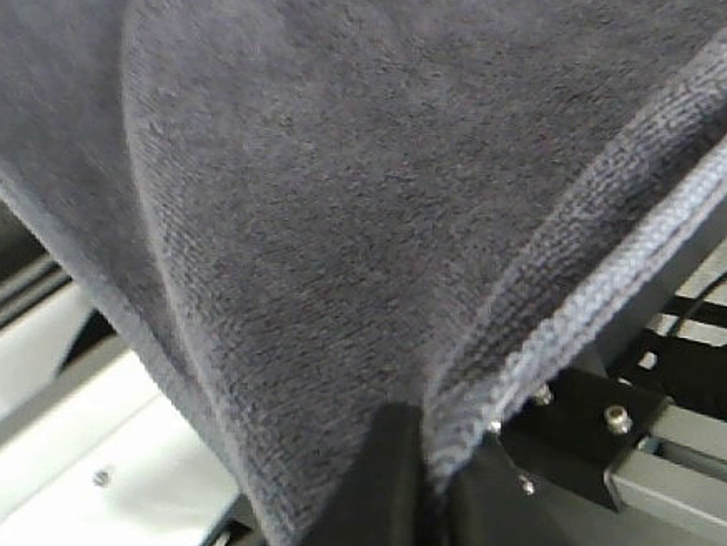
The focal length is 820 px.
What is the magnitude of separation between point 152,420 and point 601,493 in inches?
10.88

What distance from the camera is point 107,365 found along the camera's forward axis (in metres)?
0.483

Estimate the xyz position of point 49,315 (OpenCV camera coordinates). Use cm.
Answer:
(-22.7, 3.0, 61.8)

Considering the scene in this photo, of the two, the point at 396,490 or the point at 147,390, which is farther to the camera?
the point at 147,390

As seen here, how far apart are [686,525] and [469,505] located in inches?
9.16

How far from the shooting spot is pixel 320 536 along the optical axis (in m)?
0.083

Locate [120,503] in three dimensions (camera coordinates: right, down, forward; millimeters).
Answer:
(-140, 133, 493)

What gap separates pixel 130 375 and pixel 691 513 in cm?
32.0

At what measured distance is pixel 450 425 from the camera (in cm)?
10.6

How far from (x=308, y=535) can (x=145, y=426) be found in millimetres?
425

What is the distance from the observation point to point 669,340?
0.474m

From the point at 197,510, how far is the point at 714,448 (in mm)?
329

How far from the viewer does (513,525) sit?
0.084 m

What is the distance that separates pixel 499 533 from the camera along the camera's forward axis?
0.271 ft

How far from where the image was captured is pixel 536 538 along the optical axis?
0.269ft

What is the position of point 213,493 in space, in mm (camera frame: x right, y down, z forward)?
(-91, 135, 520)

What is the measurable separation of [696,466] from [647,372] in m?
0.172

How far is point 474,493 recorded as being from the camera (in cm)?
9.1

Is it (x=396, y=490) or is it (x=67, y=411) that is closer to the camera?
(x=396, y=490)

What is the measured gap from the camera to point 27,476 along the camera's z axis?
0.464 m
